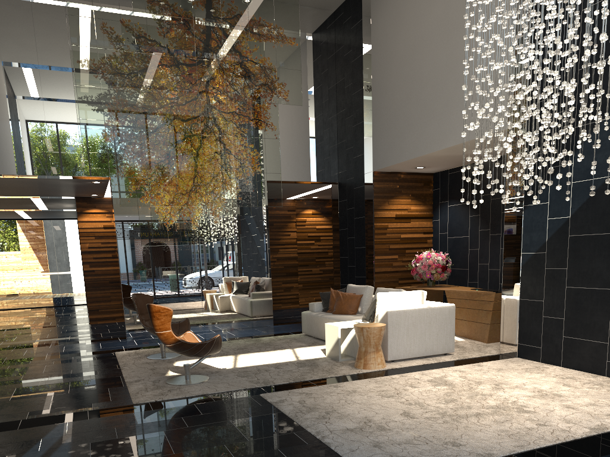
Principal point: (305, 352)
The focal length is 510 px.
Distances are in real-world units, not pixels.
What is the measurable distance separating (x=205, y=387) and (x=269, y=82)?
19.1 feet

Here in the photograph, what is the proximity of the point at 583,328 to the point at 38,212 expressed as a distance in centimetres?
1406

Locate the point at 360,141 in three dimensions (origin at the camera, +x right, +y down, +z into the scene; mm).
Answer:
(1022, -3867, 9429)

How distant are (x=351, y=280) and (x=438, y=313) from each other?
13.0ft

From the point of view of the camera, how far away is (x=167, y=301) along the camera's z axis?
9437mm

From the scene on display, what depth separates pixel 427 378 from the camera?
559cm

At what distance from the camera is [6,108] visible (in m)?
8.02

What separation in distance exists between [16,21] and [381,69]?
18.9 feet

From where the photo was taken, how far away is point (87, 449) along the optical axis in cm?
385

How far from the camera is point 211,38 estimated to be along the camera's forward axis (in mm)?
8173

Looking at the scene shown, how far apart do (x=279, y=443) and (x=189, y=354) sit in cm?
228

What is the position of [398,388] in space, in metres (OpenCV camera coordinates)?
(0.95, 0.37, 5.22)

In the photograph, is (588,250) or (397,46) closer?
(588,250)

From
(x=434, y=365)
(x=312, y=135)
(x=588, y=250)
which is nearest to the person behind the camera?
(x=588, y=250)

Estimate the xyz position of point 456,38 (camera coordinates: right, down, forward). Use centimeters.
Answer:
(203, -421, 689)

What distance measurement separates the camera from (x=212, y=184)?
853 cm

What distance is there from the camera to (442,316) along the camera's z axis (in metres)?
6.61

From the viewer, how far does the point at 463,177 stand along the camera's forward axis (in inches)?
194

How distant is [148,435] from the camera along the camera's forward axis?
4100mm

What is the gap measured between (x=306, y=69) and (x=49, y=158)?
4945 mm

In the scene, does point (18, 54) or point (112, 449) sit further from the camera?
point (18, 54)

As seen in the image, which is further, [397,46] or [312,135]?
[312,135]

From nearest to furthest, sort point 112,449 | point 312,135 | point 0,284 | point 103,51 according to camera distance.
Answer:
point 112,449, point 103,51, point 312,135, point 0,284
